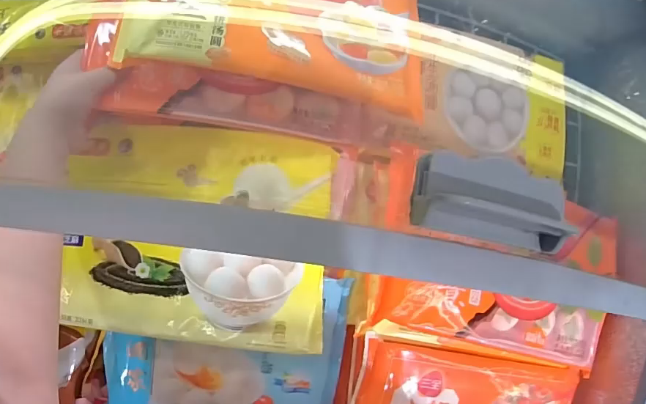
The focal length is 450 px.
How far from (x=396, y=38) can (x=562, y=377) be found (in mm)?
374

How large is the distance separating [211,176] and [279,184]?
0.062 m

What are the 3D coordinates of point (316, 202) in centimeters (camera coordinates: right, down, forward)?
(-0.6, 0.1, 41.3)

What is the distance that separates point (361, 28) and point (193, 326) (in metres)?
0.309

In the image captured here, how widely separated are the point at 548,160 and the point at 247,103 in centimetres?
33.1

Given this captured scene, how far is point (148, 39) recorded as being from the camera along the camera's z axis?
1.097 ft

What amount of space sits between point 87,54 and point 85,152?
0.097 meters

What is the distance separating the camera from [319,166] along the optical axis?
1.371 feet

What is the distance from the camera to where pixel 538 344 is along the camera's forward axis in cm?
38.6

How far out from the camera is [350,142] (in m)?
0.438

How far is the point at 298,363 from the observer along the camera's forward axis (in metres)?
0.431

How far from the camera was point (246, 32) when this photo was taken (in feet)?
1.173

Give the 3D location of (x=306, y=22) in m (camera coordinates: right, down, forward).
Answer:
(-0.006, -0.157, 0.375)

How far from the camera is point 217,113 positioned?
38.8 cm

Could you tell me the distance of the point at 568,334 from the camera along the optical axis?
40.4 cm

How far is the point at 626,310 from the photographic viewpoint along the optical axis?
0.757 feet

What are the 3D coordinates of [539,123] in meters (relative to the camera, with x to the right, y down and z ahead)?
(0.247, -0.095, 0.465)

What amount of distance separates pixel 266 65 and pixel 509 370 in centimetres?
36.4
